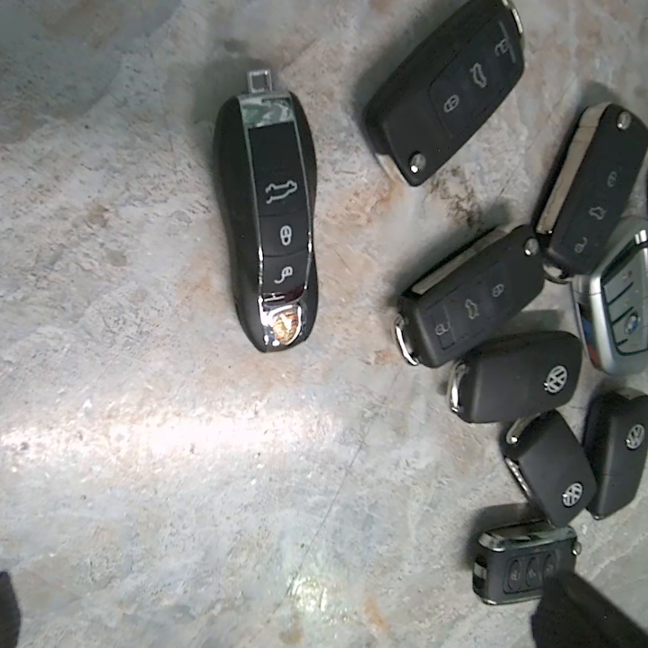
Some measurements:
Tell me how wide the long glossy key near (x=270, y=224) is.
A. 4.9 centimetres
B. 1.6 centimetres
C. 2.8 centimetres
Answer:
C
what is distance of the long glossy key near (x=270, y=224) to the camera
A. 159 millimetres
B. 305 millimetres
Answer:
A
